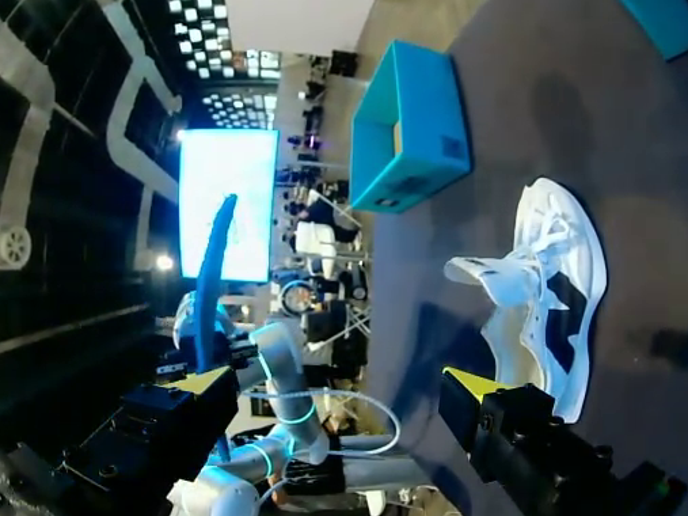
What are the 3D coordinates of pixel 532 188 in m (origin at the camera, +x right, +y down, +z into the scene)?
(0.213, -0.081, 0.266)

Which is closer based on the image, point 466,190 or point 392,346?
point 466,190

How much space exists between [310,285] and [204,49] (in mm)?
5202

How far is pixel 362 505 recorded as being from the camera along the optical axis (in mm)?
1850

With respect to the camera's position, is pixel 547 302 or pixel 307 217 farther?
pixel 307 217

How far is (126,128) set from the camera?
3479 millimetres

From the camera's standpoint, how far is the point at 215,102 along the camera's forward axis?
5252 mm

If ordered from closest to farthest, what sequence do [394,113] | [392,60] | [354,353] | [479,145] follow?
1. [479,145]
2. [392,60]
3. [394,113]
4. [354,353]

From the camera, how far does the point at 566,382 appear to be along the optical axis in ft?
0.656

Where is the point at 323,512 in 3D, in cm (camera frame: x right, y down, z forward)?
(-17.4, 232.3, 183.9)

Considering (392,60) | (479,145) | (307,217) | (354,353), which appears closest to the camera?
(479,145)

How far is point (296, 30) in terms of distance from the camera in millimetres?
3885

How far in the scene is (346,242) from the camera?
4031 mm

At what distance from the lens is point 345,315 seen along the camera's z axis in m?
2.996

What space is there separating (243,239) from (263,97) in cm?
509.4

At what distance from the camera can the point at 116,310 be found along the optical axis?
12.269ft

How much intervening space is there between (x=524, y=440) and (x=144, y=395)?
111mm

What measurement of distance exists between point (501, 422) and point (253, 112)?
669.4 centimetres

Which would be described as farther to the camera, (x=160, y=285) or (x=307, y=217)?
(x=160, y=285)

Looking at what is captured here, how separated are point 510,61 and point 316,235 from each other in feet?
9.267

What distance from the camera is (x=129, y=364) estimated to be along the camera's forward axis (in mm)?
3958

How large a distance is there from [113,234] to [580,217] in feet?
17.519

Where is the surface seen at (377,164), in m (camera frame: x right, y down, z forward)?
(0.102, -0.280, 0.824)
